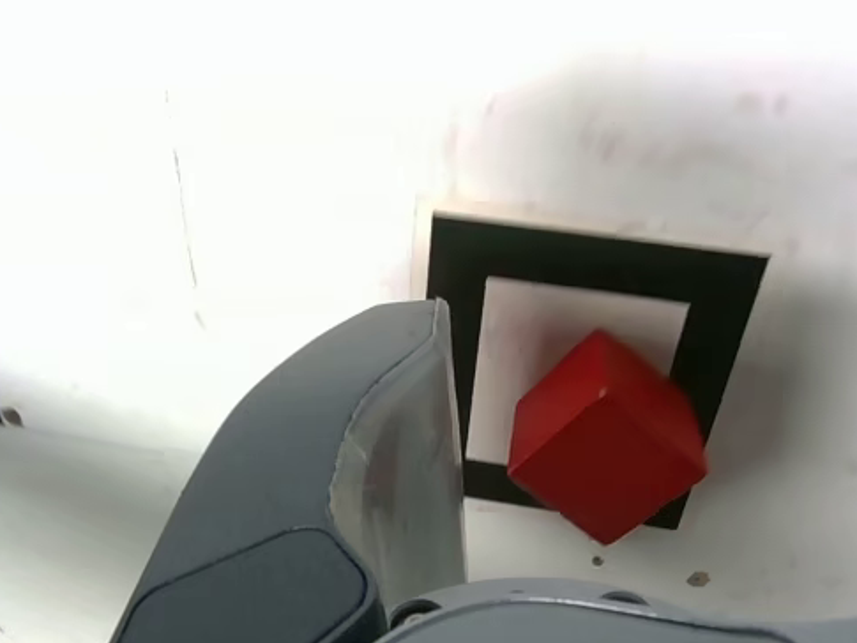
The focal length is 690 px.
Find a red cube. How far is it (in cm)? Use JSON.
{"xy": [606, 446], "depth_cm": 18.8}
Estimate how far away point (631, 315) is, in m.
0.211
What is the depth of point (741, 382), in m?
0.216
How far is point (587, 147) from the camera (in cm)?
18.8
